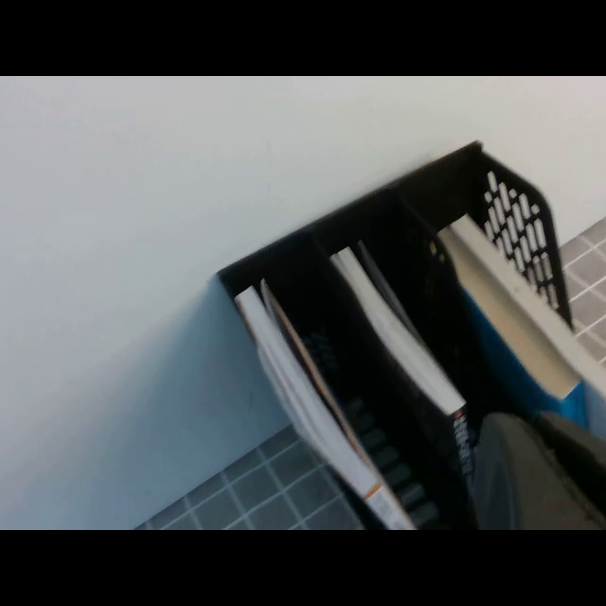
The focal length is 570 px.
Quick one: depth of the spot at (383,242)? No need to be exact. 57 cm
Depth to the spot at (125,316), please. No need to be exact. 49 cm
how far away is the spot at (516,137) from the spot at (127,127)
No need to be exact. 39 cm
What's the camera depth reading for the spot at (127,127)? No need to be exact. 39 cm
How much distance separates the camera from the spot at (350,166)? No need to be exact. 50 cm
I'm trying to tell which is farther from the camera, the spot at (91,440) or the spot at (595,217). the spot at (595,217)
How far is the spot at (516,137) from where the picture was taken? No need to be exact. 58 cm
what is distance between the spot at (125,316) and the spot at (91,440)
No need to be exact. 15 cm
